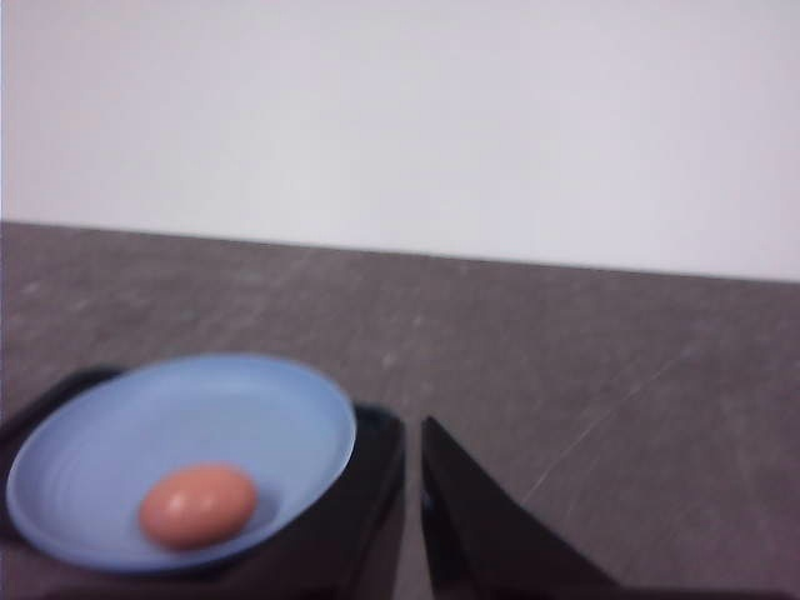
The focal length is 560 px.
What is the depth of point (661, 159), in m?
0.695
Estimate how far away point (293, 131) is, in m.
0.735
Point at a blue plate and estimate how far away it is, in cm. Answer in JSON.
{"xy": [265, 415], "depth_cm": 41.8}
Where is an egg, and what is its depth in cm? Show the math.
Position in the image: (201, 505)
Opposite edges: (185, 468), (210, 544)
Size in the image = √((210 − 185)² + (544 − 468)²) = 80 px
Actual size ≈ 4.2 cm
Distance from the camera = focal length × actual size / size in the image = 560 × 4.2 / 80 = 29.4 cm
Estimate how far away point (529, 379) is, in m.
0.499
